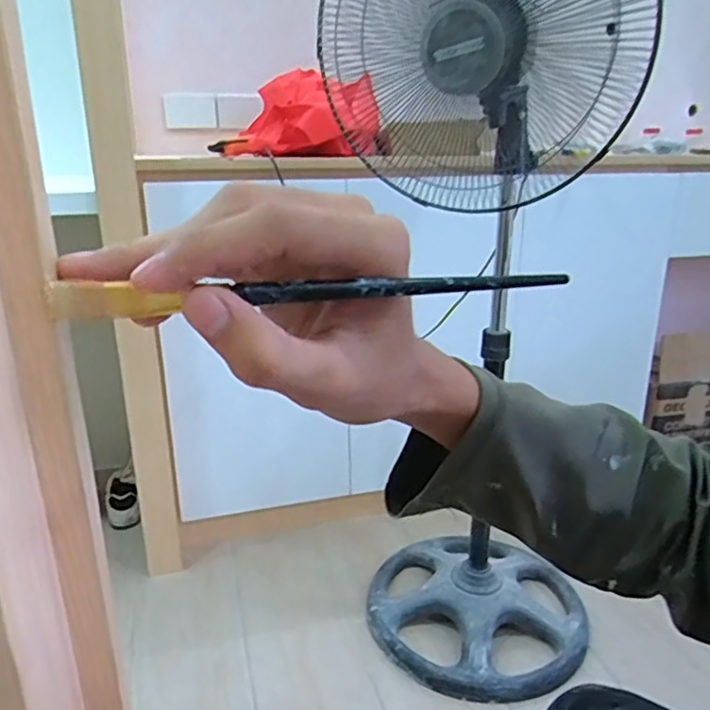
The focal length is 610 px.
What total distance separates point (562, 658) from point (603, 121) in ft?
3.052

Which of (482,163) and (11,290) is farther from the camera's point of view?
(482,163)

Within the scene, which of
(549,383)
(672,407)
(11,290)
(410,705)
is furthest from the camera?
(549,383)

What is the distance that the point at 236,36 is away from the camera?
1.386 m

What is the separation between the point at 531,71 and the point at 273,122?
0.485 metres

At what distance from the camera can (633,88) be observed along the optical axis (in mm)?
960

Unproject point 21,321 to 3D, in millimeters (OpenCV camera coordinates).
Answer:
(-98, -10, 180)

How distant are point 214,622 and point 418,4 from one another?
108.8 centimetres

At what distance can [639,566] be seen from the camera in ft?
1.124

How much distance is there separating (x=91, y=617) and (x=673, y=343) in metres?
1.593

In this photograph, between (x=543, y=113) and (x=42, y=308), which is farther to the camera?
(x=543, y=113)

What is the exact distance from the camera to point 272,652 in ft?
3.573

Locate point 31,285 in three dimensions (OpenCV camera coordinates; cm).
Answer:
(-9.4, -2.0, 17.8)

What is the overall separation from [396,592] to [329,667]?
0.179 metres

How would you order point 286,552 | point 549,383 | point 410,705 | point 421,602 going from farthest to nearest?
point 549,383
point 286,552
point 421,602
point 410,705

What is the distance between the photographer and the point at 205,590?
48.02 inches

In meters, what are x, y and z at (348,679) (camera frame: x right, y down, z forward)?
(-0.010, 0.546, 1.030)

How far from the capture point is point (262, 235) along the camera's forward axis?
0.596ft

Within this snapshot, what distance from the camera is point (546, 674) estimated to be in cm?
100.8

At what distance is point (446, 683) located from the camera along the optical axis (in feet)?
3.291

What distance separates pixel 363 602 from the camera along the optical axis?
1.167 metres

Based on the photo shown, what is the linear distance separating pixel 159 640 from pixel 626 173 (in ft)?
4.259

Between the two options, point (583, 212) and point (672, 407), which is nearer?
point (583, 212)
